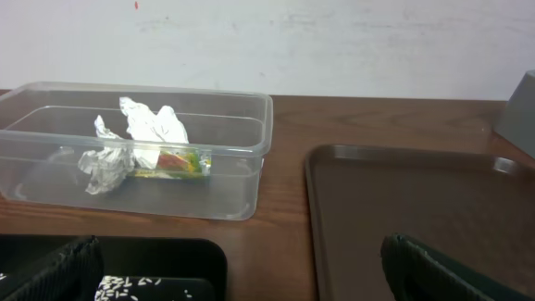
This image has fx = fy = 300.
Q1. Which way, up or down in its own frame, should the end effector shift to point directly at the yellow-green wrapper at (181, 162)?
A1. down

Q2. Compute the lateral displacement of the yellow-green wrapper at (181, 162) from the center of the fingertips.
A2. left 5.5 cm

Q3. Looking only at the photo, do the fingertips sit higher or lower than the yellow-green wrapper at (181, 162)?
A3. lower

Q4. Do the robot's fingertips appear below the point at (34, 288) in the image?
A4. no

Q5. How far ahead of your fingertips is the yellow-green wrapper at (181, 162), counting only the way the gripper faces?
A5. 17.5 cm

